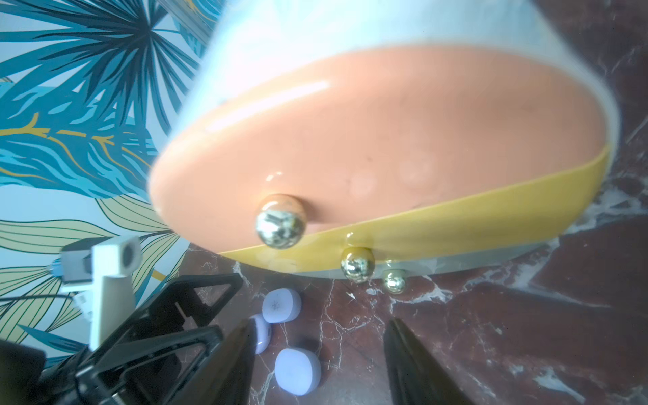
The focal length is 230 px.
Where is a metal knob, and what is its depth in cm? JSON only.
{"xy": [282, 221], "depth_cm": 7.4}
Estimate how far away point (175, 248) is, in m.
0.618
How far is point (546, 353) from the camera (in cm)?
18.1
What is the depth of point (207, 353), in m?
0.184
